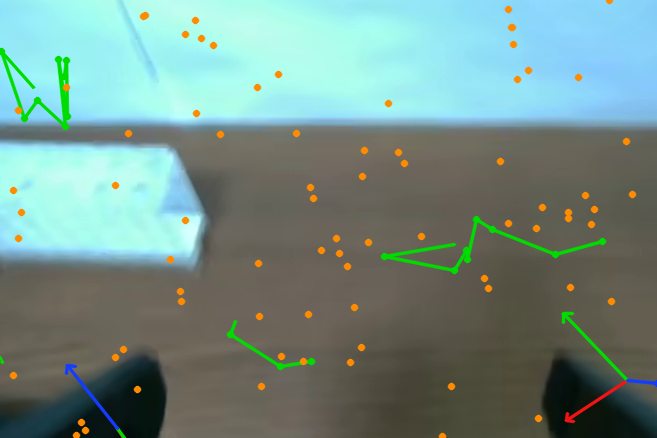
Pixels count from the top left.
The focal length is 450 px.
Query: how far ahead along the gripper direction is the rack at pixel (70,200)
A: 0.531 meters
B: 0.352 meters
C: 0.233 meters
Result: C
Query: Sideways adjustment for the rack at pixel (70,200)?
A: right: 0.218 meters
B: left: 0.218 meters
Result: B
